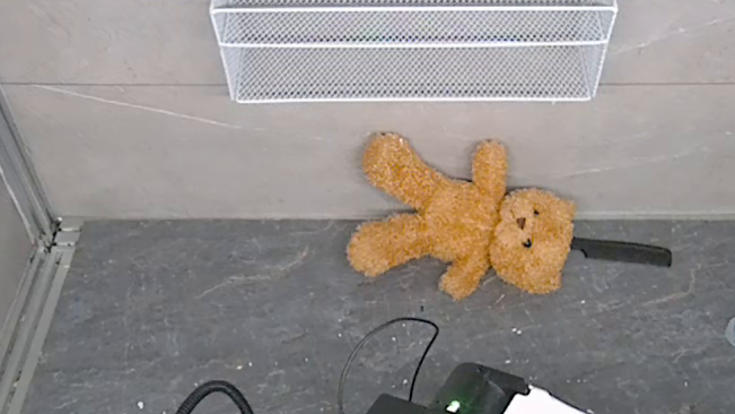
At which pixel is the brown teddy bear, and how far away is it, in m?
(480, 231), 1.136 m
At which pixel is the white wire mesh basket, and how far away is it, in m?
(554, 29), 0.908 m
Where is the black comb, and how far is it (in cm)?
(656, 255), 119.9 cm
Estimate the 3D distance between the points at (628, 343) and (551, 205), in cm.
21.3
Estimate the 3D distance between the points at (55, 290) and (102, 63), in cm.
32.8
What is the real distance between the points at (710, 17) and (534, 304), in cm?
42.4
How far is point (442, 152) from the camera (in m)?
1.16
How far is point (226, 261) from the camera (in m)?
1.19
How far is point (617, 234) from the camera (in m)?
1.23
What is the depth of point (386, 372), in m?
1.07
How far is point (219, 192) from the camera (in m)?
1.23
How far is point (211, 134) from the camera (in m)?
1.14
